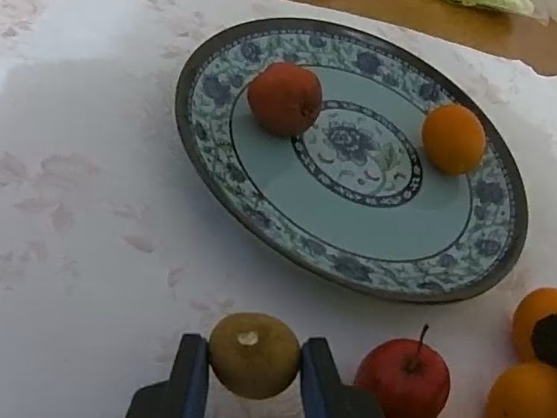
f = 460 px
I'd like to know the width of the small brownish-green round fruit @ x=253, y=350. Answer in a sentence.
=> Edge to edge, the small brownish-green round fruit @ x=253, y=350 spans 0.023 m.
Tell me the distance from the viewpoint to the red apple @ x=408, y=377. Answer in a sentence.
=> From the viewpoint of this photo, the red apple @ x=408, y=377 is 0.125 m away.
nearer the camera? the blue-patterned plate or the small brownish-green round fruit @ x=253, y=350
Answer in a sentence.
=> Between the blue-patterned plate and the small brownish-green round fruit @ x=253, y=350, the one that comes first in depth is the small brownish-green round fruit.
